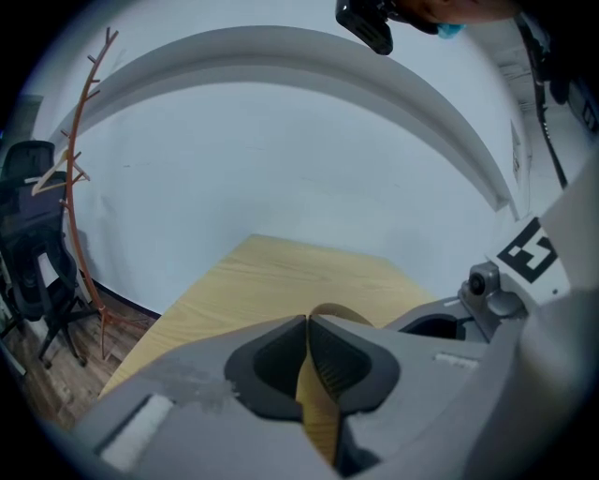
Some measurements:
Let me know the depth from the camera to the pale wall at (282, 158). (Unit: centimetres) The camera is 44.1 cm from the pale wall at (282, 158).
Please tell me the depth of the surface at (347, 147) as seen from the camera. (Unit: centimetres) I'd estimate 44.2 cm.
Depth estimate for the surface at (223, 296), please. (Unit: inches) Depth: 8.2 in.
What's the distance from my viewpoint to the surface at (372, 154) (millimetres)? Its depth is about 453 mm.
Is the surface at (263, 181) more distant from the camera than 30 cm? Yes
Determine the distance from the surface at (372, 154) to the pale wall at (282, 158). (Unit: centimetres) Roughly 33.6 cm.
